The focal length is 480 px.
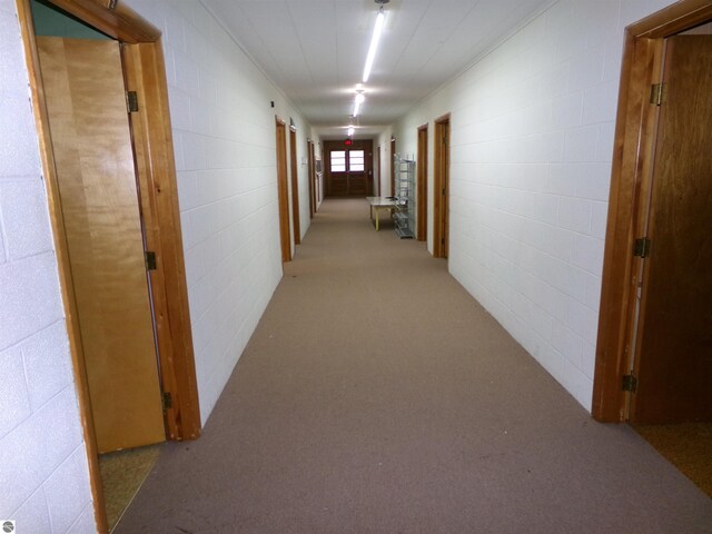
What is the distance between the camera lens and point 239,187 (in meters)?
3.91

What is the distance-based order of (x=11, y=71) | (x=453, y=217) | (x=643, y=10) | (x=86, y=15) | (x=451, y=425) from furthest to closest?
1. (x=453, y=217)
2. (x=451, y=425)
3. (x=643, y=10)
4. (x=86, y=15)
5. (x=11, y=71)

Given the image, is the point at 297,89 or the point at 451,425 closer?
the point at 451,425

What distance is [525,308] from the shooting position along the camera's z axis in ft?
12.4

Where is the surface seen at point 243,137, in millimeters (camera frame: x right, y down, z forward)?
(-976, -1120, 4105)

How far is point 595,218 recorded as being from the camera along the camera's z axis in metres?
2.66

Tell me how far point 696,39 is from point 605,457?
2.08 meters

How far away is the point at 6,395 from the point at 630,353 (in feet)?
9.15

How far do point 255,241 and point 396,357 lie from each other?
1824 millimetres

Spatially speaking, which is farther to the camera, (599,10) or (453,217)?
(453,217)

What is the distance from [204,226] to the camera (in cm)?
290

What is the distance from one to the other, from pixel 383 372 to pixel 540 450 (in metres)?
1.23

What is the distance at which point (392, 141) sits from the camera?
13.0 m

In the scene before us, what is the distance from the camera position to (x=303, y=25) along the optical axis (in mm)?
3594

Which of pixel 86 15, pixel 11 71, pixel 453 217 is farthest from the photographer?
pixel 453 217

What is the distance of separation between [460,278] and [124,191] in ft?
14.2

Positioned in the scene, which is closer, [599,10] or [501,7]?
[599,10]

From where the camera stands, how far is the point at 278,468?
7.72 ft

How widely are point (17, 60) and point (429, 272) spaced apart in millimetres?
5641

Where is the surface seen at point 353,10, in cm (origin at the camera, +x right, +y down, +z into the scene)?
(-2, -175, 325)

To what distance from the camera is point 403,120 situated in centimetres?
1082

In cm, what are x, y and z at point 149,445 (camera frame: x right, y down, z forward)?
(-112, 97, 258)

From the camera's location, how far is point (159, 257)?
2387 mm
